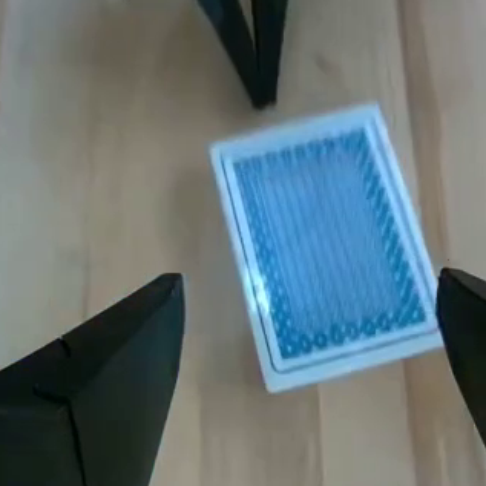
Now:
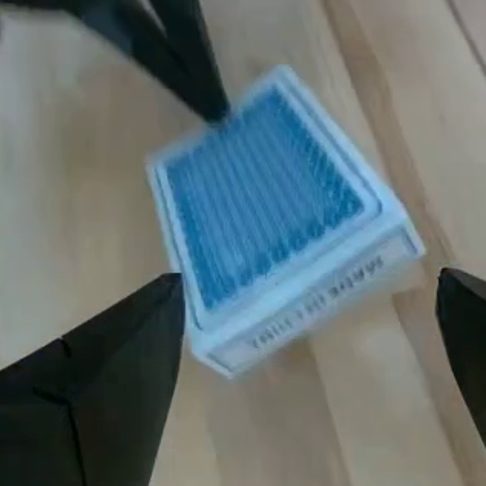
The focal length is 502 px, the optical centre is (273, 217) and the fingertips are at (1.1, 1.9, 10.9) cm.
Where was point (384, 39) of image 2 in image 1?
[448, 88]
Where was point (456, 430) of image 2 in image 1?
[421, 440]
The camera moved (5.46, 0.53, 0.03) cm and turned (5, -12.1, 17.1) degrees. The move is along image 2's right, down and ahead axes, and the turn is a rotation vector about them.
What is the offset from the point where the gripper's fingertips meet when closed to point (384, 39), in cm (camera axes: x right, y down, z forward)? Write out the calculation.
Same point in image 1: (448, 88)
Lens distortion: small
Corrected for the turn = (448, 88) rotated by (-5, 12.1, -17.1) degrees = (526, 59)
Parallax in x = 526 - 384 = 142 px
Pixels from centre = 526 - 273 = 253 px
Depth = (focal length * move right - pixels from centre * move ahead) / parallax = (502 * 5.46 - 253 * 0.03) / 142 = (2740.92 - 7.59) / 142 = 2733.33 / 142 = 19.2 cm
Right of the camera = (x - centre x) * depth / focal length = (384 - 273) * 19.2 / 502 = 4.2 cm
Down from the camera = (y - centre y) * depth / focal length = (39 - 217) * 19.2 / 502 = -6.8 cm
From the fingertips = (right, down, depth) - fingertips = (4.2, -6.8, 19.2) - (1.1, 1.9, 10.9) = (3.1, -8.7, 8.3) cm
Between the fingers? no
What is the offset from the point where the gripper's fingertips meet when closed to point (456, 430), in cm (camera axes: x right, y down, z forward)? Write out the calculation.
Same point in image 1: (421, 440)
Lens distortion: small
Corrected for the turn = (421, 440) rotated by (-5, 12.1, -17.1) degrees = (633, 442)
Parallax in x = 633 - 456 = 177 px
Pixels from centre = 633 - 273 = 360 px
Depth = (focal length * move right - pixels from centre * move ahead) / parallax = (502 * 5.46 - 360 * 0.03) / 177 = (2740.92 - 10.8) / 177 = 2730.12 / 177 = 15.4 cm
Right of the camera = (x - centre x) * depth / focal length = (456 - 273) * 15.4 / 502 = 5.6 cm
Down from the camera = (y - centre y) * depth / focal length = (430 - 217) * 15.4 / 502 = 6.5 cm
From the fingertips = (right, down, depth) - fingertips = (5.6, 6.5, 15.4) - (1.1, 1.9, 10.9) = (4.5, 4.6, 4.5) cm
Between the fingers? no
